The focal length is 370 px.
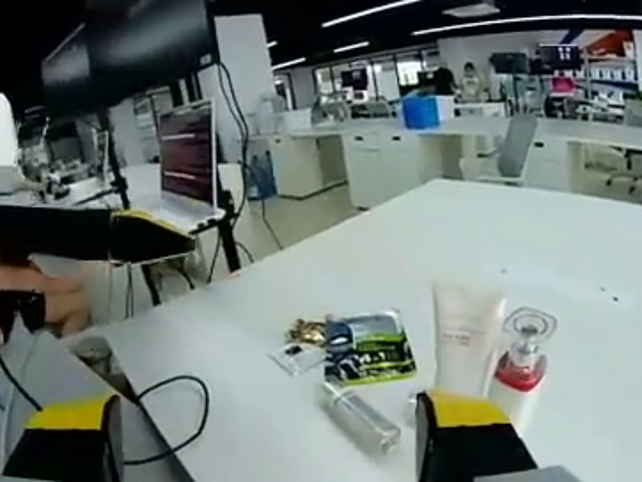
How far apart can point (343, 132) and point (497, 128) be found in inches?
54.30

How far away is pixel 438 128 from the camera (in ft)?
8.768

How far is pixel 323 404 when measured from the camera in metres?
0.415

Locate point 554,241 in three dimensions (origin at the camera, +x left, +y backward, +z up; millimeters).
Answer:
(-515, -704, -5)

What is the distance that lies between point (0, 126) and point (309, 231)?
9.475 feet

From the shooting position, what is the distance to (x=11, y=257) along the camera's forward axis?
0.164 meters

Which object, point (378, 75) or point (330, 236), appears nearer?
point (330, 236)

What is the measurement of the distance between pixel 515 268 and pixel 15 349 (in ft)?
3.344

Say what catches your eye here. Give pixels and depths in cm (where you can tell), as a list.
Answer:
- green packet [355,344]: 51.4 cm
- white tube [469,334]: 27.3 cm
- clear bottle [360,415]
- red-capped bottle [524,349]: 24.0 cm

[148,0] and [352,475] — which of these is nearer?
[352,475]

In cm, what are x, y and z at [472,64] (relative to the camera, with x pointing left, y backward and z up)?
(-257.6, -528.5, 283.1)

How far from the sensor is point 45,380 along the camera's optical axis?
28.1 centimetres

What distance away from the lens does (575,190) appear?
2.259 m

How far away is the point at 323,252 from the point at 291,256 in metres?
0.074

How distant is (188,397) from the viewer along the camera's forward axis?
1.451 ft

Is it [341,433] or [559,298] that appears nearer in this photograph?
[341,433]

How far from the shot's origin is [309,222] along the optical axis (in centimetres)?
325.7

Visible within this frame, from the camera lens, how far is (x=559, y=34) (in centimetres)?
458.0
